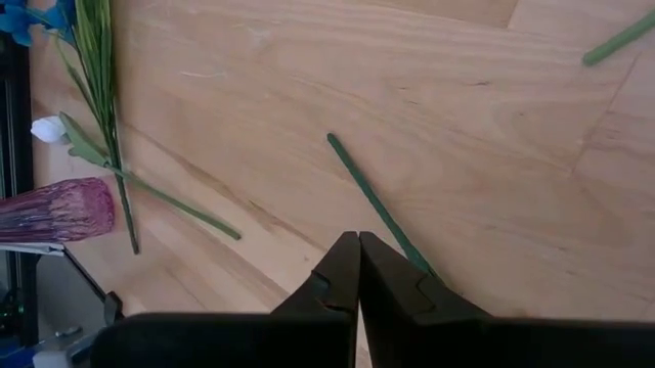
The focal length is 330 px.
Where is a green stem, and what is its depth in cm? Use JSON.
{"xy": [126, 175], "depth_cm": 33.1}
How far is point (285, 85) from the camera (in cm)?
21.4
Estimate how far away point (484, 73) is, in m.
0.147
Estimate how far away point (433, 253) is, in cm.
17.8
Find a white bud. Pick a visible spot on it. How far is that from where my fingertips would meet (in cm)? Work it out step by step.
Where the fingertips would meet: at (360, 241), depth ≈ 10.9 cm
White bud: at (48, 129), depth ≈ 36.6 cm
Forward = object depth - fingertip depth = 36.6 - 10.9 = 25.7 cm
Right of the fingertips ≈ -32.3 cm
Down from the fingertips ≈ -8.2 cm
Distance = √(forward² + right² + down²) = √(25.7² + (-32.3)² + (-8.2)²) = 42.1 cm
